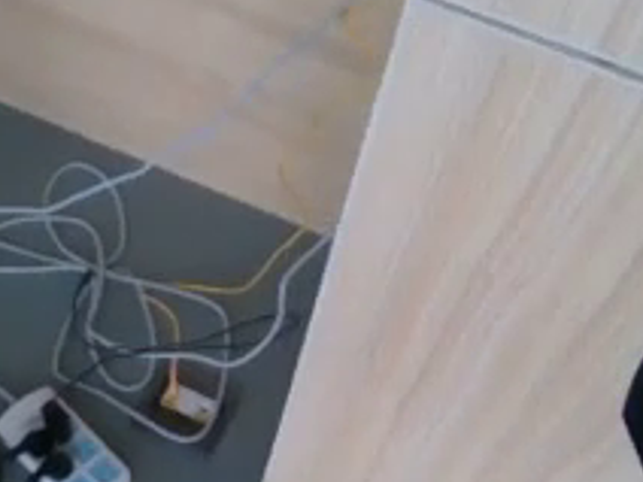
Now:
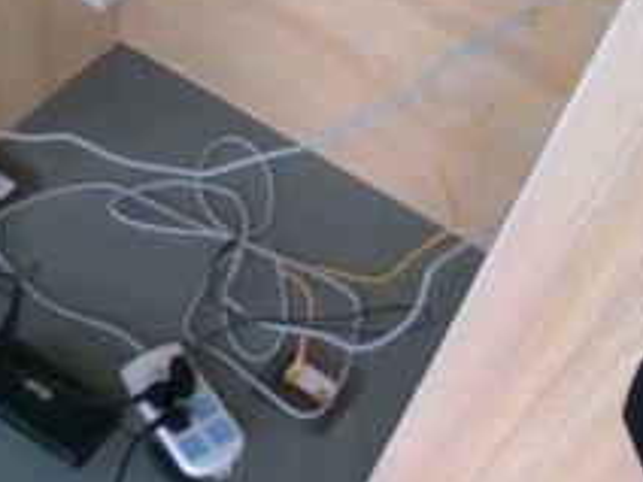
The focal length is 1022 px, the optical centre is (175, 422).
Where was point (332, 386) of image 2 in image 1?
[210, 404]
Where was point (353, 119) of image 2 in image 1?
[191, 131]
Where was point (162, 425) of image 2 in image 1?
[45, 475]
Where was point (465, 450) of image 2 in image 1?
[341, 465]
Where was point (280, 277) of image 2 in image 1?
[143, 302]
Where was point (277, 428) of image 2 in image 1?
[162, 457]
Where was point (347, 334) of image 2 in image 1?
[218, 351]
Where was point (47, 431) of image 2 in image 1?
out of view
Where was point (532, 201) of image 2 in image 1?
[352, 229]
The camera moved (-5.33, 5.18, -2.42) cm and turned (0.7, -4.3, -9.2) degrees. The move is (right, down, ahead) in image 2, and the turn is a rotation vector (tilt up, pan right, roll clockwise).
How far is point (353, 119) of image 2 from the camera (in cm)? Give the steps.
Same point in image 1: (191, 131)
Lens distortion: small
Without the rotation = (191, 131) rotated by (-0.7, 4.3, 9.2) degrees = (313, 155)
Parallax in x = 313 - 353 = -40 px
Pixels from centre = 313 - 175 = 138 px
Depth = (focal length * move right - pixels from centre * move ahead) / parallax = (1022 * (-5.33) - 138 * (-2.42)) / (-40) = (-5447.26 - (-333.96)) / (-40) = -5113.3 / (-40) = 127.8 cm
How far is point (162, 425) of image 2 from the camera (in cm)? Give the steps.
Same point in image 1: (45, 475)
Lens distortion: small
Without the rotation = (45, 475) rotated by (-0.7, 4.3, 9.2) degrees = (114, 472)
Parallax in x = 114 - 162 = -48 px
Pixels from centre = 114 - 175 = -61 px
Depth = (focal length * move right - pixels from centre * move ahead) / parallax = (1022 * (-5.33) - (-61) * (-2.42)) / (-48) = (-5447.26 - 147.62) / (-48) = -5594.88 / (-48) = 116.6 cm
